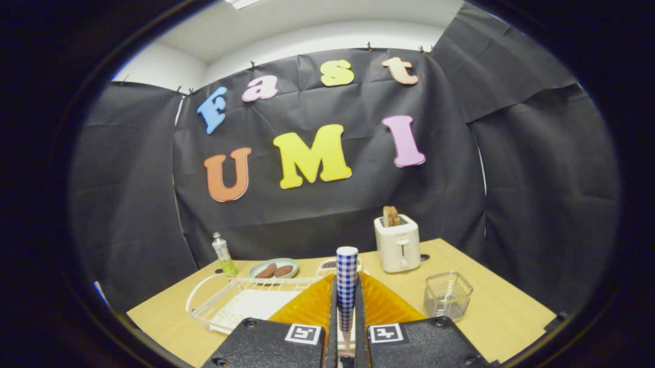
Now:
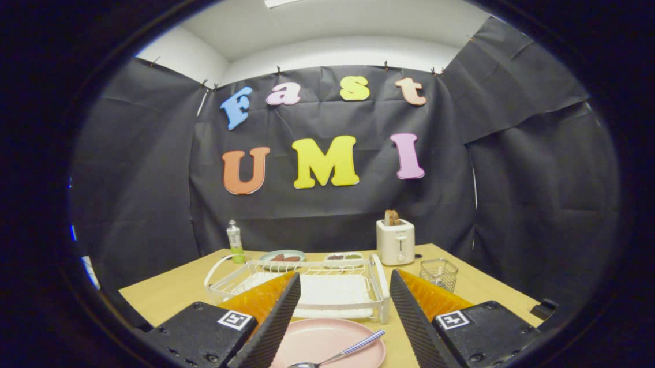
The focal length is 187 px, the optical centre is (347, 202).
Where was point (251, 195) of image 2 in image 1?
[238, 201]
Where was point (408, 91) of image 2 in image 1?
[397, 70]
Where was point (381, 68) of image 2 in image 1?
[364, 50]
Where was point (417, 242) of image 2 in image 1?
[422, 239]
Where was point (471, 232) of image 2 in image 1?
[482, 221]
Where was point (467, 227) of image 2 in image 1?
[477, 215]
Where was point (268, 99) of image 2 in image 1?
[244, 96]
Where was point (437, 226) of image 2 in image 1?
[444, 217]
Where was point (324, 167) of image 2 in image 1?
[310, 162]
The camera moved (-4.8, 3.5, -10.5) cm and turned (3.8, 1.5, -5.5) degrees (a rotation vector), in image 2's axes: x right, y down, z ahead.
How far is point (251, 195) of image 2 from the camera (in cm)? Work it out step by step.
Match in image 1: (238, 201)
Lens distortion: too large to triangulate
Estimated depth ~ 87.2 cm
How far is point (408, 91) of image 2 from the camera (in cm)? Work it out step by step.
Match in image 1: (397, 70)
Lens distortion: too large to triangulate
Estimated depth ~ 89.3 cm
